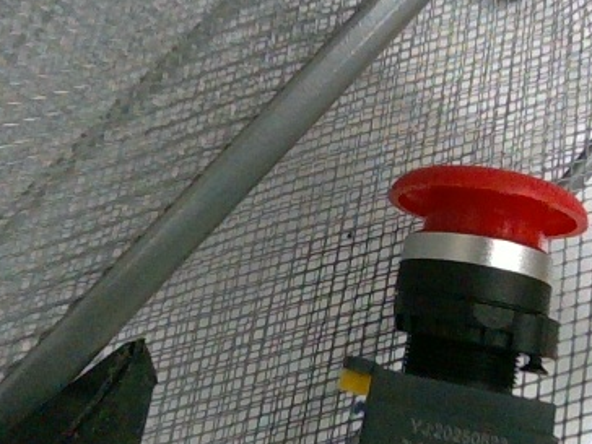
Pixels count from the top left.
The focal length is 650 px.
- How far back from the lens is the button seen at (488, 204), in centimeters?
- 10.7 centimeters
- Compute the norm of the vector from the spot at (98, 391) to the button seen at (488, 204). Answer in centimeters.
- 6.7 centimeters
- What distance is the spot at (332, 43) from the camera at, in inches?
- 3.9 inches
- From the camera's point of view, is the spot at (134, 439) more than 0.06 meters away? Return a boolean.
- True
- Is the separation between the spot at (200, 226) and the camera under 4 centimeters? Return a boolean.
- False
